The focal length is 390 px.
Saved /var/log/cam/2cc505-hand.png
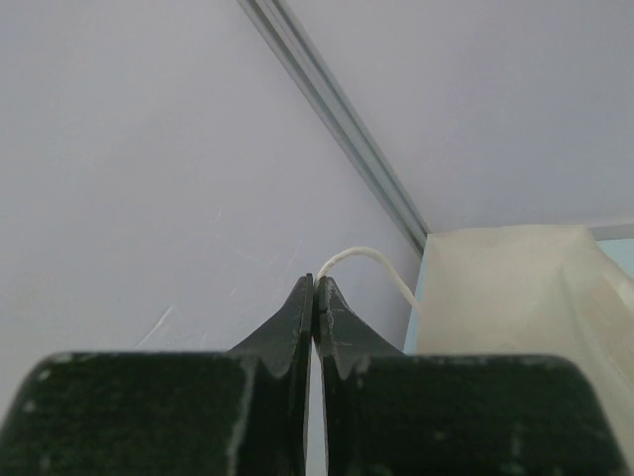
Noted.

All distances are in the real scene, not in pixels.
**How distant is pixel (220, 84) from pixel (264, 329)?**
33.6 cm.

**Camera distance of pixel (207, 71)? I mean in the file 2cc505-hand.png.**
36.1 cm.

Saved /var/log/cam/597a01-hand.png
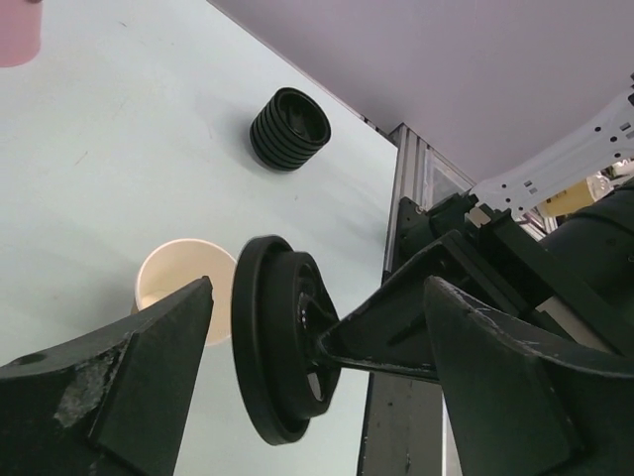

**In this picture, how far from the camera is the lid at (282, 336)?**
14.2 cm.

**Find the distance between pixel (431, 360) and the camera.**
17.2 cm.

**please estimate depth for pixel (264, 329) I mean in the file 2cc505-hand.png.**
9.5 cm.

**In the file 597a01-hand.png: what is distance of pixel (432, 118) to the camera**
78.1 cm.

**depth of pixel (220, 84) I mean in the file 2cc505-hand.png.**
37.1 cm.

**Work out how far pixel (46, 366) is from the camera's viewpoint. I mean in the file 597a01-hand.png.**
6.8 cm.

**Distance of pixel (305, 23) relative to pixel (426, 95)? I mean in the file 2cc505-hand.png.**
15.6 cm.

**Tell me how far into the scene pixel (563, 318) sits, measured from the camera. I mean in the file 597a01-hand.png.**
14.2 cm.

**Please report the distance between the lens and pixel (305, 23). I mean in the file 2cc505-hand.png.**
42.1 cm.

